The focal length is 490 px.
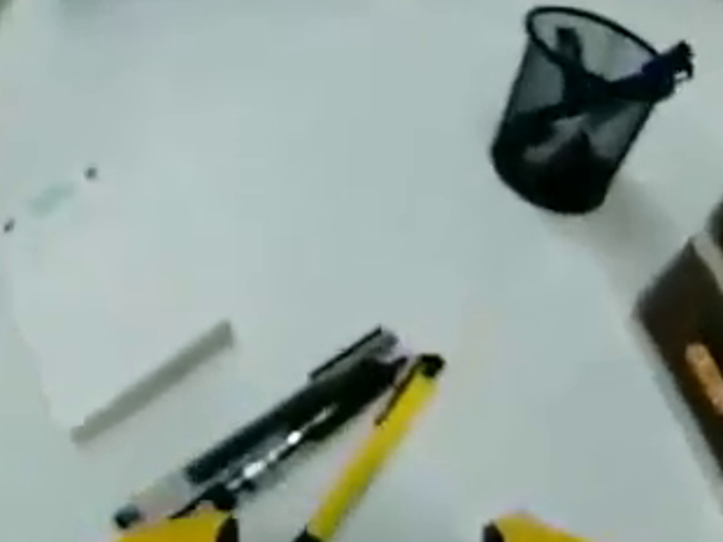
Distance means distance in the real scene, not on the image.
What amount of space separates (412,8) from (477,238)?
279 millimetres

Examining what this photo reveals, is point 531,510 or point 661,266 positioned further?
point 661,266

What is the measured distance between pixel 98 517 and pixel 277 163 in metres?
0.210

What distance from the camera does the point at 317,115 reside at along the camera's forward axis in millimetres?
310

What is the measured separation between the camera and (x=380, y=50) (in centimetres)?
36.4

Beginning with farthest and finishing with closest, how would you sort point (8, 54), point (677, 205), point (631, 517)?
point (8, 54) > point (677, 205) > point (631, 517)

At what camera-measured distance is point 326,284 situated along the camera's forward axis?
0.776 ft

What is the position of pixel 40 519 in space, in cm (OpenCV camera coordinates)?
(-14.0, 10.6, 16.0)

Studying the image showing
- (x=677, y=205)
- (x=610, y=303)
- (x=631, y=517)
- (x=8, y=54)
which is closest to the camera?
(x=631, y=517)

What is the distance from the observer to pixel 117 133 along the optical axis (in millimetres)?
294

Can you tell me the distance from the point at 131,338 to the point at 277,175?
0.416 ft

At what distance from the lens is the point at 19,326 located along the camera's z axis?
0.195 m

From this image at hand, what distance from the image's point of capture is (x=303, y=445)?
0.186 metres

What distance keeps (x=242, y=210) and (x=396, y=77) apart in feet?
0.532

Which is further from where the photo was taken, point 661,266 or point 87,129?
point 87,129

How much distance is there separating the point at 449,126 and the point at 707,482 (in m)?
0.262

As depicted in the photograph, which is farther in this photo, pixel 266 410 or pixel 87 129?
pixel 87 129

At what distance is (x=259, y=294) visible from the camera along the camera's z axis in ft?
0.757

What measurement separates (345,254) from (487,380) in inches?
3.65

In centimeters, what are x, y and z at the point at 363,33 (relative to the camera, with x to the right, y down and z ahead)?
(0.2, -19.8, 37.8)

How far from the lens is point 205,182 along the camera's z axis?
27.1cm

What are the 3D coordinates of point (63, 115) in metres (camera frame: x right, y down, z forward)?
(-0.222, -0.119, 0.307)

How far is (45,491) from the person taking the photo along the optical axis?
0.167 m
